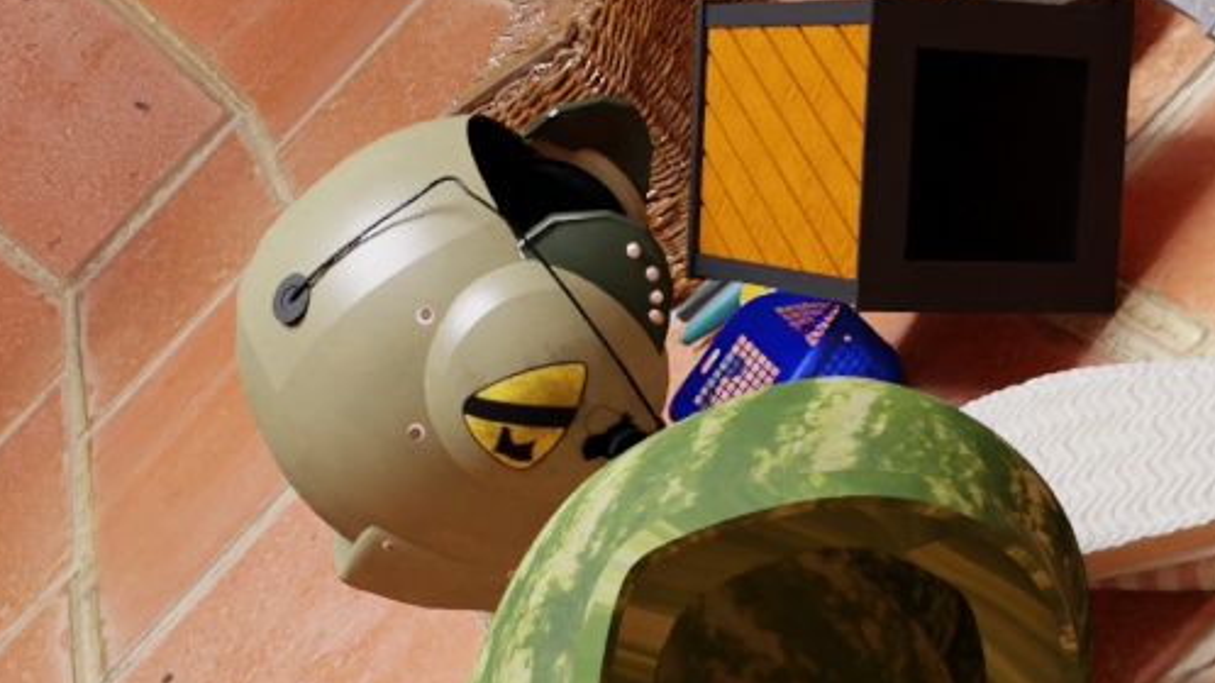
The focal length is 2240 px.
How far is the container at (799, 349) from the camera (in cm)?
116.2
